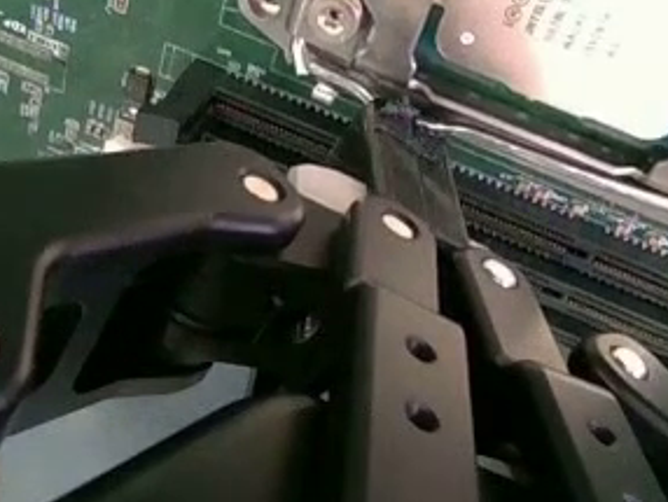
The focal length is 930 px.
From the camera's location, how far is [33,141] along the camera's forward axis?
18.5cm

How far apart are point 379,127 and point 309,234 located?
0.03 metres

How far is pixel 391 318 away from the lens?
0.10 m

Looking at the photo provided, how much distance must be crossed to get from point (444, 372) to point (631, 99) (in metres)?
0.06

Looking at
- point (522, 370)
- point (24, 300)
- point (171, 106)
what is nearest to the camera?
point (24, 300)

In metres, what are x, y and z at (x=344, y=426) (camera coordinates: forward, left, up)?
(0.084, -0.001, -0.016)

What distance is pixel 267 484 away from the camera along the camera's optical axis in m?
0.08

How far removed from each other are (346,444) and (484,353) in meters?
0.04

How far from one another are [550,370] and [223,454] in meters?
0.04

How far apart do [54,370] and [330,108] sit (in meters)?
0.08

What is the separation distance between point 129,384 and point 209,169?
2.9cm

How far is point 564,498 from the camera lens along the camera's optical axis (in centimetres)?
8.9

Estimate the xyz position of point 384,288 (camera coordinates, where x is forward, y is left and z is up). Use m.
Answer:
(0.106, -0.006, -0.004)

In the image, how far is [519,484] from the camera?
97 mm

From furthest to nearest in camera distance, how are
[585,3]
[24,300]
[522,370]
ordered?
1. [585,3]
2. [522,370]
3. [24,300]

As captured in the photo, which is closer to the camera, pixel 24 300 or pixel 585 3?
pixel 24 300

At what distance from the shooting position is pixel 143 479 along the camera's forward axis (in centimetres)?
7.6

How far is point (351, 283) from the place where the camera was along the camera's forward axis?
106mm

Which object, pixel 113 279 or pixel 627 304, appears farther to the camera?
pixel 627 304

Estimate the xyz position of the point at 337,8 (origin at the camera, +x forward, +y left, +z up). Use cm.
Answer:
(14.1, -0.1, 3.7)

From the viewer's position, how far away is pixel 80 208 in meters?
0.10

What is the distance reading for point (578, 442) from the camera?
94 mm

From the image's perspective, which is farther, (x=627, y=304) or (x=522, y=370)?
(x=627, y=304)
